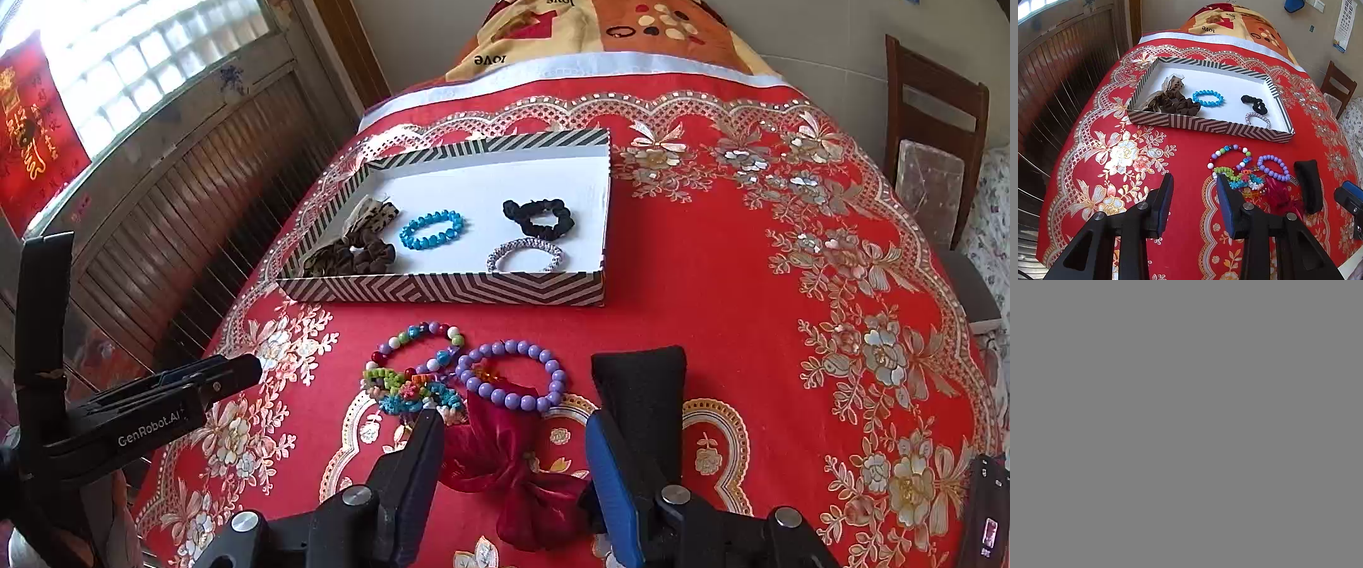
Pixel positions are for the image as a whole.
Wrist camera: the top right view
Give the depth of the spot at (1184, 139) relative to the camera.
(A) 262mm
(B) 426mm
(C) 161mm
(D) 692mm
A

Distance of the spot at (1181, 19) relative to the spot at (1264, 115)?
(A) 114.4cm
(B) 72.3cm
B

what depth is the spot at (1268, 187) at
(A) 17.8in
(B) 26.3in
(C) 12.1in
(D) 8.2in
D

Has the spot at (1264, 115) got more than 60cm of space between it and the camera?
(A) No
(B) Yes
A

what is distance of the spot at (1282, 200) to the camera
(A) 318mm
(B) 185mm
B

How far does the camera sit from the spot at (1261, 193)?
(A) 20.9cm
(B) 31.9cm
A

